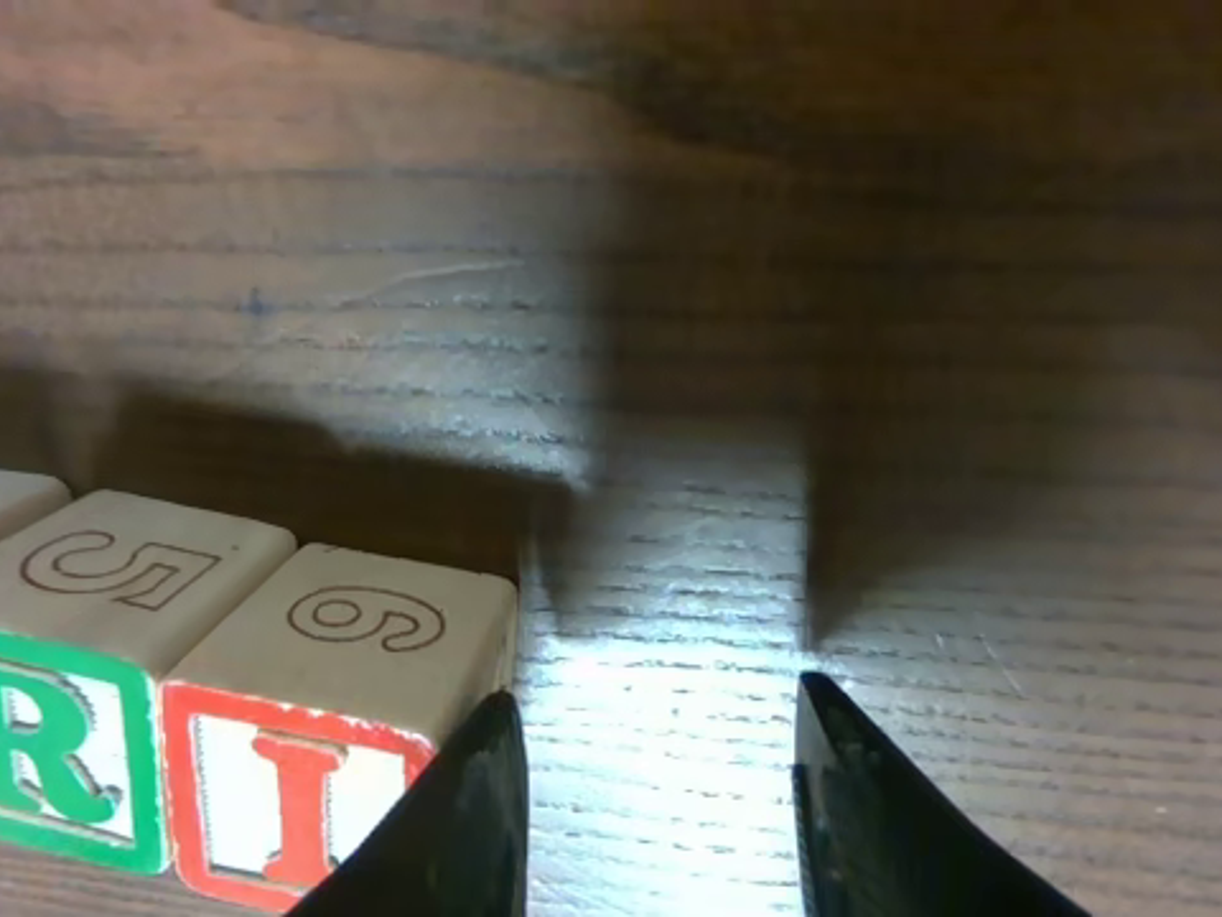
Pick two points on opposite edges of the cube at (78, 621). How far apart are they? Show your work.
True size ~ 4.2 cm
Edge pixels: (23, 845), (111, 492)
Apparent size = sqrt((111 - 23)**2 + (845 - 492)**2) = 364 px
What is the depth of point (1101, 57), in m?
0.078
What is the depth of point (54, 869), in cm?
14.0
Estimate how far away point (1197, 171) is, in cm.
8.0
